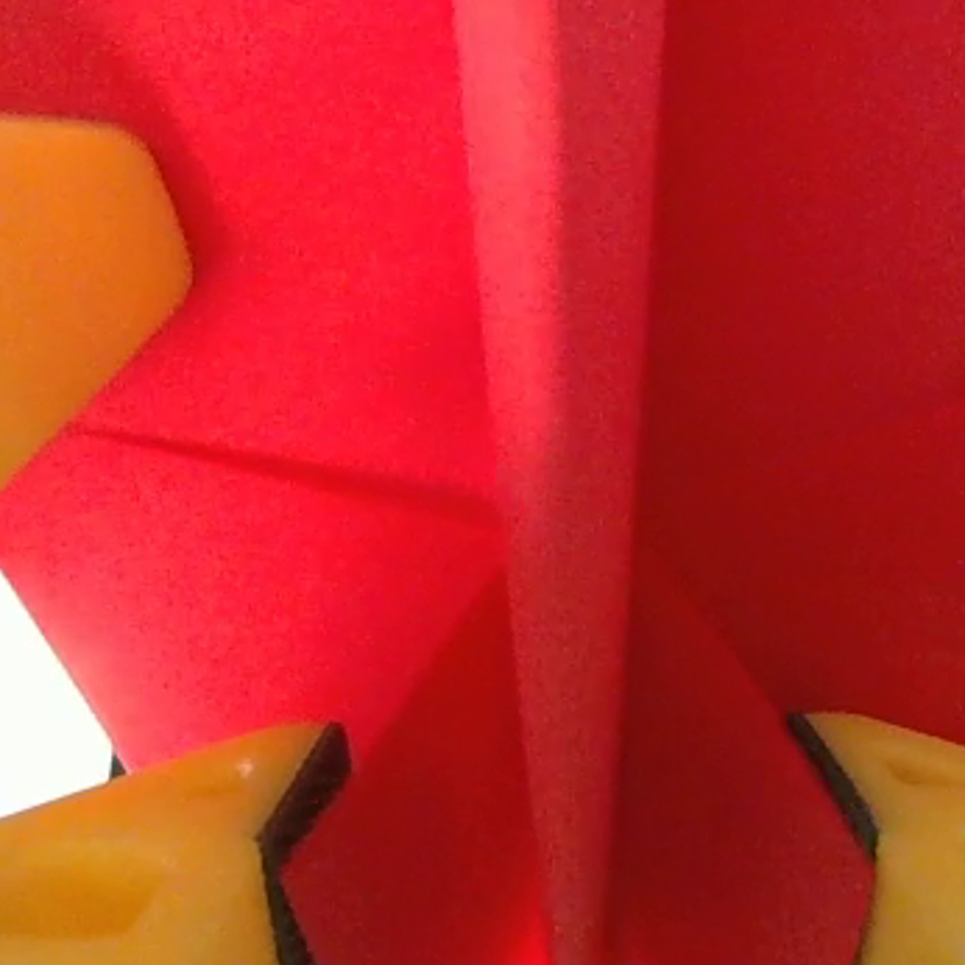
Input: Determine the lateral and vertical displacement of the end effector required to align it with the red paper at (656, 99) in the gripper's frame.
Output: 0.7cm to the right; 5.3cm up
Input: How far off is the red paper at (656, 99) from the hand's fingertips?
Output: 5.6cm
